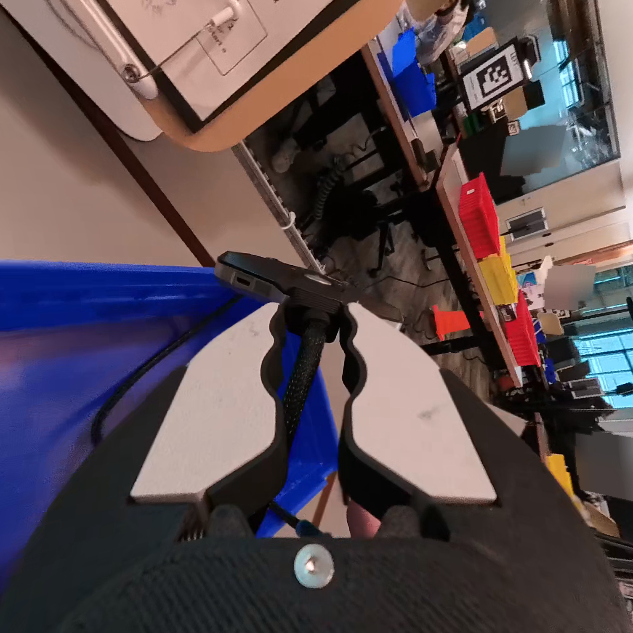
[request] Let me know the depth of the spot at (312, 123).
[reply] around 177.3 cm
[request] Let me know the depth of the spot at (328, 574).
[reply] around 4.9 cm
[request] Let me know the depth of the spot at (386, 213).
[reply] around 191.7 cm
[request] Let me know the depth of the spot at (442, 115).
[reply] around 307.6 cm
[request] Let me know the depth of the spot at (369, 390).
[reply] around 8.6 cm
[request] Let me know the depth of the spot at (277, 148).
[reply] around 187.9 cm
